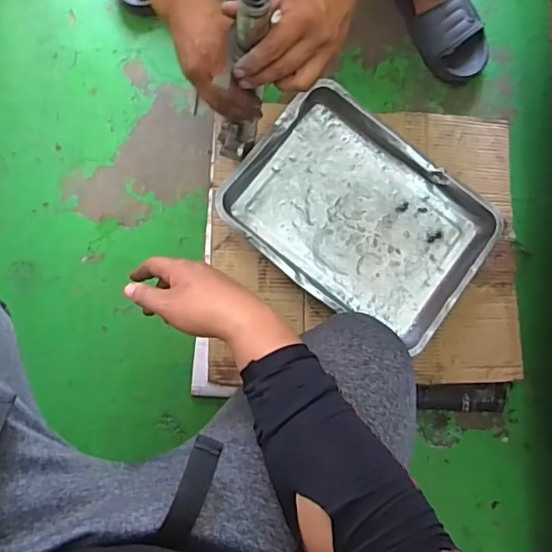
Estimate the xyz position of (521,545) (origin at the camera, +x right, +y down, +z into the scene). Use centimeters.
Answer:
(40.3, 44.2, 84.6)

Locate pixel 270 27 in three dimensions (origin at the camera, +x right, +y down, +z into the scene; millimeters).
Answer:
(-5, -240, 498)

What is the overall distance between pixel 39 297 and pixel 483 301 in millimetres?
700

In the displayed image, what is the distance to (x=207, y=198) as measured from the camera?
2.745 feet

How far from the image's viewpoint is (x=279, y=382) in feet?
1.445

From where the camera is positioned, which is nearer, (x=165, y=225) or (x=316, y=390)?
(x=316, y=390)

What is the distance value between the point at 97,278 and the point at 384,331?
0.473 m

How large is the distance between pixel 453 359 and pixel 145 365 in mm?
493

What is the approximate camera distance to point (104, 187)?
82.6cm

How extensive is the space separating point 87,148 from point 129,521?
1.985ft

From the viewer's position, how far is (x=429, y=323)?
2.653 feet

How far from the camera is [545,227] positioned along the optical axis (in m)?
0.858

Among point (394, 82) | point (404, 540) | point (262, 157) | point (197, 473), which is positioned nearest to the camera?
point (404, 540)

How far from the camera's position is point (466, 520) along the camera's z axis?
0.839 m

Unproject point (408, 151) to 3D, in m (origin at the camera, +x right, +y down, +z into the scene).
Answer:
(0.213, -0.199, 0.829)

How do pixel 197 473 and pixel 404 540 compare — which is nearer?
pixel 404 540

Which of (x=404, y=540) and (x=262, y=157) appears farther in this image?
(x=262, y=157)

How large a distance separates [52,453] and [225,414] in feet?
0.537

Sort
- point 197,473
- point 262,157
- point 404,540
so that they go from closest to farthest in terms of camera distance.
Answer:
point 404,540
point 197,473
point 262,157

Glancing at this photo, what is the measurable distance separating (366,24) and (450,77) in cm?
17.2

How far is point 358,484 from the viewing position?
0.411 metres

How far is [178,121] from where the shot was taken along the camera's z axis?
2.805 ft

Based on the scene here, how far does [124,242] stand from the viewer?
82.1 centimetres
